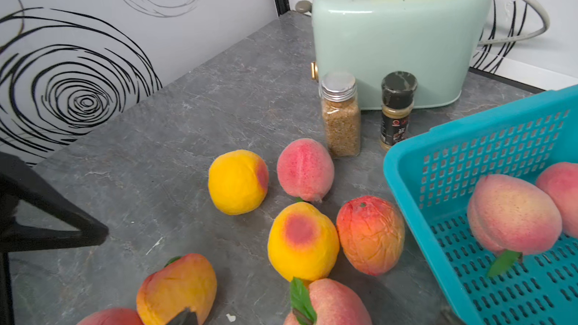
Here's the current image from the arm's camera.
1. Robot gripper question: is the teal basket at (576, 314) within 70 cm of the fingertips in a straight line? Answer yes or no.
yes
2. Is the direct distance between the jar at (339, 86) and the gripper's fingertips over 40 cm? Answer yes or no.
no
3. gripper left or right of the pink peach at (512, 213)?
left
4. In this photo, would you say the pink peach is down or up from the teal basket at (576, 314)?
up
